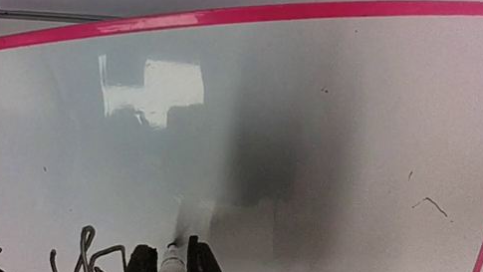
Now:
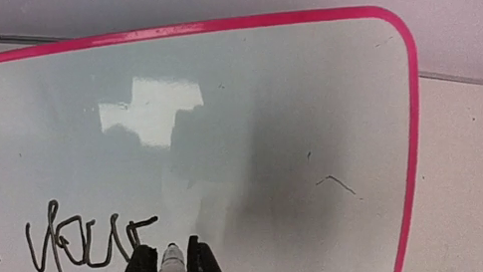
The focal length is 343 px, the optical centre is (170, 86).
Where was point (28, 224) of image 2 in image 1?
[53, 251]
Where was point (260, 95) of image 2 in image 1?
[368, 102]
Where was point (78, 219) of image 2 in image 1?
[120, 249]
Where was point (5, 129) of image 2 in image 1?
[24, 135]
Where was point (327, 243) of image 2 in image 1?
[409, 270]
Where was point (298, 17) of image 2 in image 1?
[414, 8]
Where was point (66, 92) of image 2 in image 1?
[112, 90]
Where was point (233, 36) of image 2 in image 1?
[343, 26]
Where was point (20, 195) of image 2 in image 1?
[44, 218]
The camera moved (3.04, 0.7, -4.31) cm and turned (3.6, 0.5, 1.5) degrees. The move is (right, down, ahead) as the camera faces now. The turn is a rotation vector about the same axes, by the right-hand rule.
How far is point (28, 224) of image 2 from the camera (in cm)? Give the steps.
In image 1: (53, 251)
Lens distortion: too large to triangulate
Depth ≈ 18.4 cm
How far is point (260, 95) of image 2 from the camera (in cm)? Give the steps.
In image 1: (368, 102)
Lens distortion: too large to triangulate
Depth ≈ 15.5 cm
